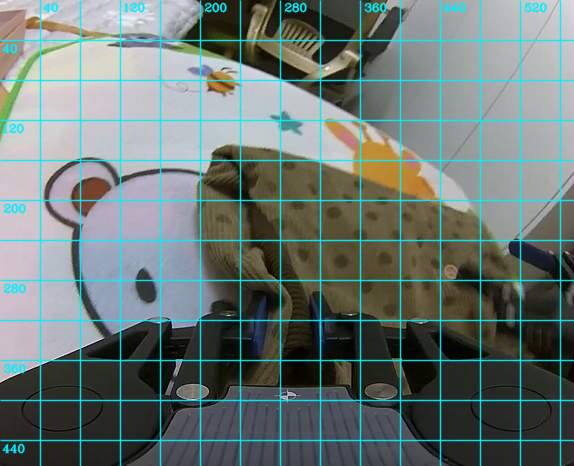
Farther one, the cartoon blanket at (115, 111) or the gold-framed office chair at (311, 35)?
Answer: gold-framed office chair
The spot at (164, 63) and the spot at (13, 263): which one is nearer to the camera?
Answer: spot at (13, 263)
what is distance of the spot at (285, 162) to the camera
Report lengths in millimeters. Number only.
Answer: 219
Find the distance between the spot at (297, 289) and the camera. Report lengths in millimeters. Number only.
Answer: 154
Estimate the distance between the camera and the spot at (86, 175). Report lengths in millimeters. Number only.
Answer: 191
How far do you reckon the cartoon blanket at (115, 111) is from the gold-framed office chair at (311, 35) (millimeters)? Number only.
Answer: 1030
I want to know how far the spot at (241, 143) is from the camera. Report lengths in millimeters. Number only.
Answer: 306
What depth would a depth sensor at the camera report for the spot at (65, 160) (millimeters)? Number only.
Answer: 188
